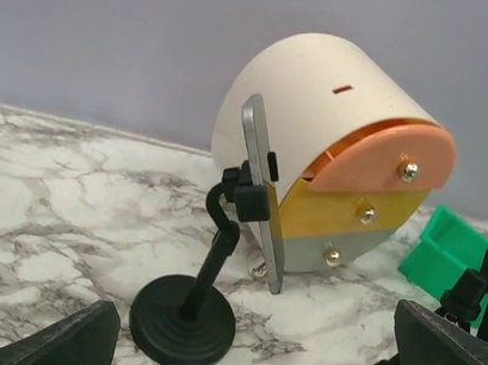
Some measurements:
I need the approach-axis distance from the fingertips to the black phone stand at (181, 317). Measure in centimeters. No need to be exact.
Around 18cm forward.
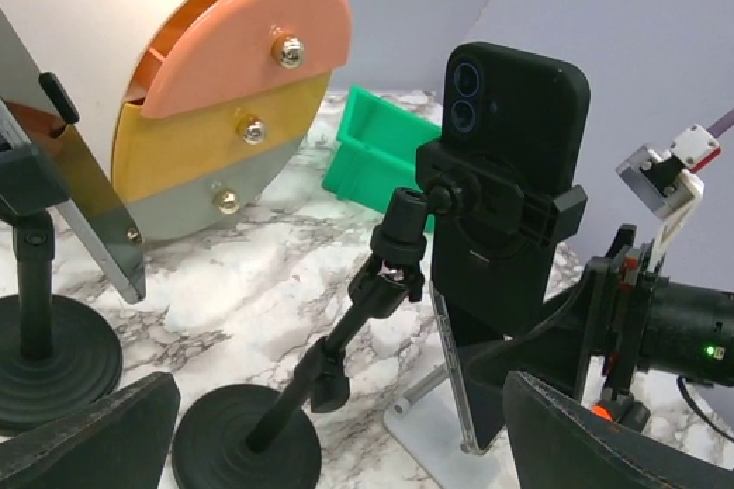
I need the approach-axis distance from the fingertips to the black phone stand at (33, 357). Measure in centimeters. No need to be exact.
Around 14cm forward.
